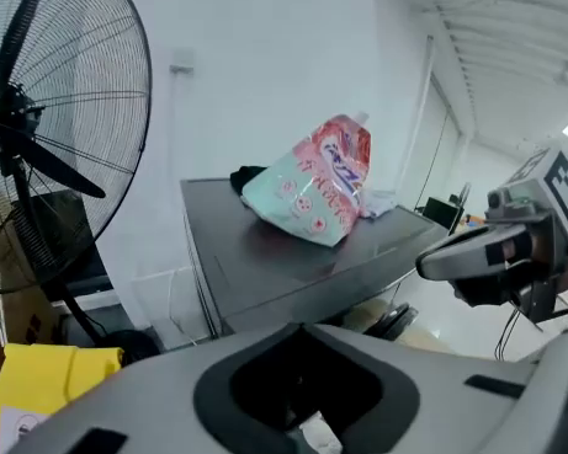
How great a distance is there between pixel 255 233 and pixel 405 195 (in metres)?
2.699

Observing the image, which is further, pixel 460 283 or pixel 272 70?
pixel 272 70

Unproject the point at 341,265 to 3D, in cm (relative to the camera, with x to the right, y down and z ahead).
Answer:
(7.4, 4.9, 22.7)

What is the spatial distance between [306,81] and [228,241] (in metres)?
0.908

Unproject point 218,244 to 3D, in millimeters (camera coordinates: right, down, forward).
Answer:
(-84, 22, 233)

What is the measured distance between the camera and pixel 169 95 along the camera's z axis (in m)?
0.527

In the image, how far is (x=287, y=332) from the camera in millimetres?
94

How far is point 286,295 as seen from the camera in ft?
0.561

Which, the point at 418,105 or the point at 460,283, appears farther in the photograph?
the point at 418,105

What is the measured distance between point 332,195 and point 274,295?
0.161 meters

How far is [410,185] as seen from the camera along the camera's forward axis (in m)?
2.246

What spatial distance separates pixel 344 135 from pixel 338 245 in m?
0.199

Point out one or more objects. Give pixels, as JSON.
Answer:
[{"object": "round fan", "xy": [15, 118]}]

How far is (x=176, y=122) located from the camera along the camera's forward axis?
586mm

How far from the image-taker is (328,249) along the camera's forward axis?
0.846 feet

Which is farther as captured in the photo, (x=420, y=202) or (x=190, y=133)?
(x=420, y=202)

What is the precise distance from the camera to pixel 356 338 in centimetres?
7.9

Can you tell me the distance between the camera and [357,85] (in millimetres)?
921
